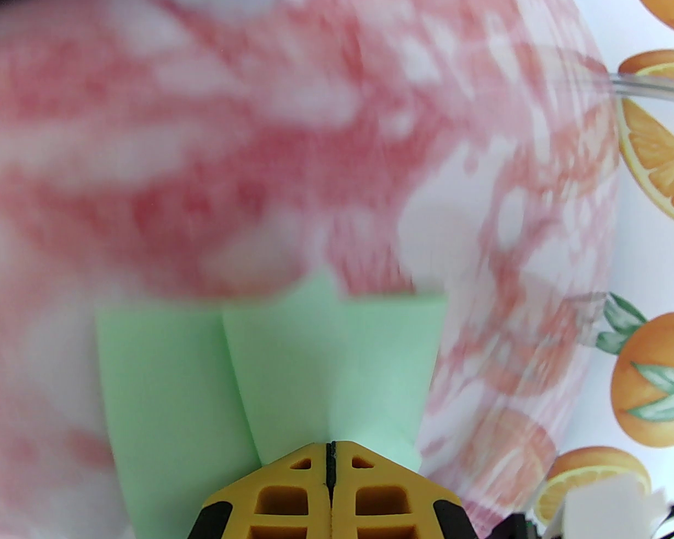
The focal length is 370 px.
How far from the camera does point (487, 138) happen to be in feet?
0.385

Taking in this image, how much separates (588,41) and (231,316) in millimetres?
432

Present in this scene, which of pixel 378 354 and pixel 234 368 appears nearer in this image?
pixel 234 368

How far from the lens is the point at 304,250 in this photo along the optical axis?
7.6 centimetres

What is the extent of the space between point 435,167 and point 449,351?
0.064 metres

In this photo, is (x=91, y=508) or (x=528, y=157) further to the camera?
(x=528, y=157)

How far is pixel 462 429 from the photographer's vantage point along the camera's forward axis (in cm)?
15.2

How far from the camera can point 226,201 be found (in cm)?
6.3

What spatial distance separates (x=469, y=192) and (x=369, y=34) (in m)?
0.061

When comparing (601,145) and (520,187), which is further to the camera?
(601,145)

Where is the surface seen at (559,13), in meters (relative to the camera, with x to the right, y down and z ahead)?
(0.168, -0.191, 0.180)

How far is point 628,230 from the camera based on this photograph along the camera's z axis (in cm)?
47.4

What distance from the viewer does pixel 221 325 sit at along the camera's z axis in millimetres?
67

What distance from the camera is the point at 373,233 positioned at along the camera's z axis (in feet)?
0.289

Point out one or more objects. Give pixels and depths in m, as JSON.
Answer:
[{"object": "paper", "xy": [295, 364], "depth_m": 0.083}]

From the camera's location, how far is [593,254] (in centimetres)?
30.3

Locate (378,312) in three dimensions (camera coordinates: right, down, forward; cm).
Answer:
(1.1, 1.1, 9.5)

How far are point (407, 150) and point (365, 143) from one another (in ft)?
0.051
